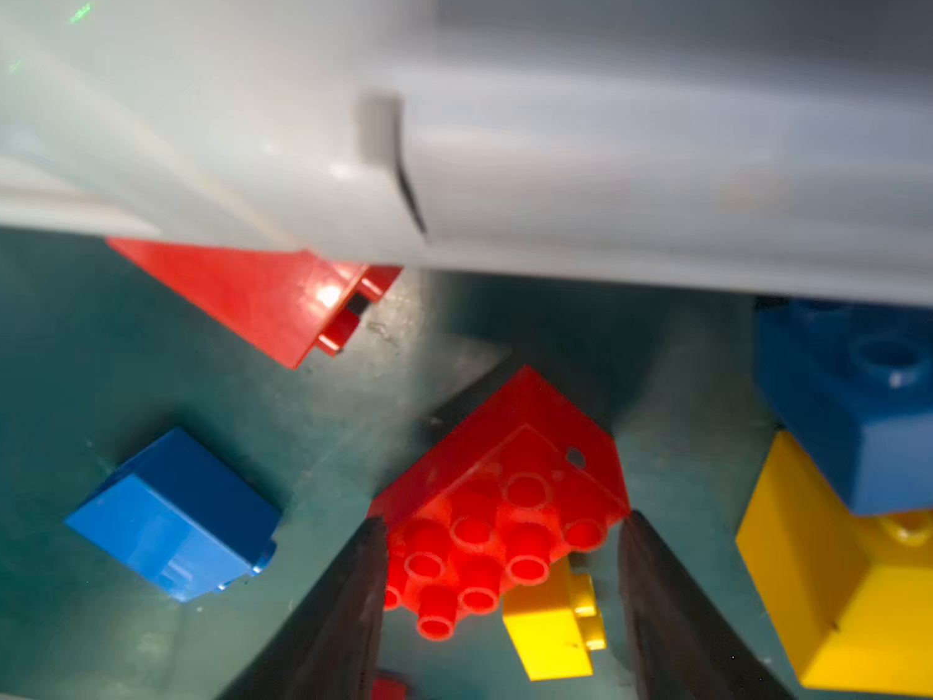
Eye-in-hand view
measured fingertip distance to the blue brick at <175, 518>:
7.8 centimeters
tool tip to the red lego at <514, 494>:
1.7 centimeters
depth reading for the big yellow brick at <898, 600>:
7.7 centimeters
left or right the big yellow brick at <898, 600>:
Right
